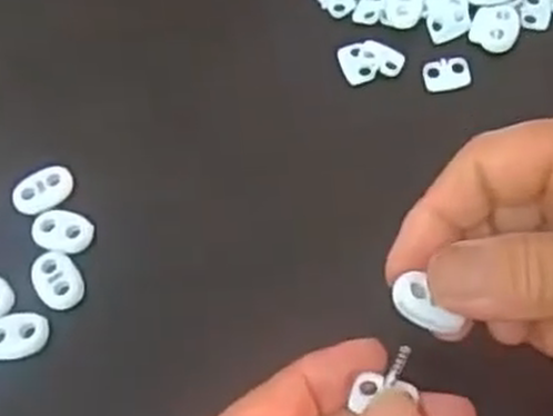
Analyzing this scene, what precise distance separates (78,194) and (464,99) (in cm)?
15.5

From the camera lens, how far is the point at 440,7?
34.9 centimetres

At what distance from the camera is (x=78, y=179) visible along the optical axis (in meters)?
0.338

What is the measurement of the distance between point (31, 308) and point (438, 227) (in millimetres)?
153

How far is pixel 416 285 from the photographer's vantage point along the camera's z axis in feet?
0.798

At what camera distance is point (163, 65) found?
360 mm

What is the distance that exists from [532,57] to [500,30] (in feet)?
0.057

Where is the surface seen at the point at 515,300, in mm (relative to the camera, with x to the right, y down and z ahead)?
(65, 25, 231)

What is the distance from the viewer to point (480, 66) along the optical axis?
1.123 feet

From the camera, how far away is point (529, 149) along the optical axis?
23.4 centimetres

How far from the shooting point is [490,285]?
0.235 meters

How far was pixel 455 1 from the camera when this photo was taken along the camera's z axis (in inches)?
13.75

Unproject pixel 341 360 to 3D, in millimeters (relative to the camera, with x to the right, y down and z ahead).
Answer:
(18, 42, 241)

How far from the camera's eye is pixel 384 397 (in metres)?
0.239

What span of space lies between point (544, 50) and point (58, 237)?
0.205 meters

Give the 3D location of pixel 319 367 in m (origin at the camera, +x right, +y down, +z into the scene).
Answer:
(0.012, 0.043, 0.239)
